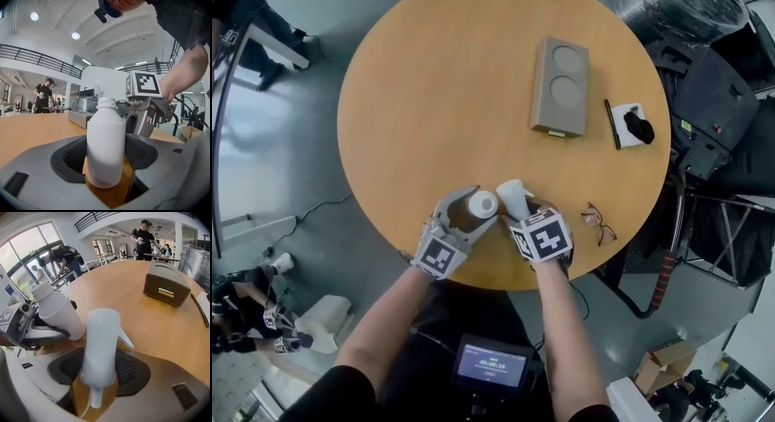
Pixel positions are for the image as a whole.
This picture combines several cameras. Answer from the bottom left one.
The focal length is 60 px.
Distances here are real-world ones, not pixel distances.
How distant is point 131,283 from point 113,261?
5.461 m

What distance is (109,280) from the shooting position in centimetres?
28.1

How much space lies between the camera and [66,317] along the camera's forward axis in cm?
9.4

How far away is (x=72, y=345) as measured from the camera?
13.9 centimetres

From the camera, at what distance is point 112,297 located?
0.200m

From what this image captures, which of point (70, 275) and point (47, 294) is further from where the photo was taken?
point (70, 275)

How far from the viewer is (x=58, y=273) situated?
1151 mm

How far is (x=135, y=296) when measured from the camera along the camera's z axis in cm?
17.9

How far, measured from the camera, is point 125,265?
396mm

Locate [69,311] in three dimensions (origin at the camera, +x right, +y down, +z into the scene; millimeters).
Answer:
(-61, -9, 96)

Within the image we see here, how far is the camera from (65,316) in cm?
9.1

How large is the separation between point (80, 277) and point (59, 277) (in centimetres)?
120.1

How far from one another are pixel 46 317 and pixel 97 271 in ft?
1.743

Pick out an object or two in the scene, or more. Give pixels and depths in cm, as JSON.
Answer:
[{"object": "bottle", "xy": [58, 312], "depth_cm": 7.8}]

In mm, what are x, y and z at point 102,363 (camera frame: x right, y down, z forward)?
(-2, 66, 74)

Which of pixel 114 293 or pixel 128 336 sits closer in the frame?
pixel 128 336

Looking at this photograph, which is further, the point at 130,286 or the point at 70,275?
the point at 70,275

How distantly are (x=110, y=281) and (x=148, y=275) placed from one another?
0.599 feet
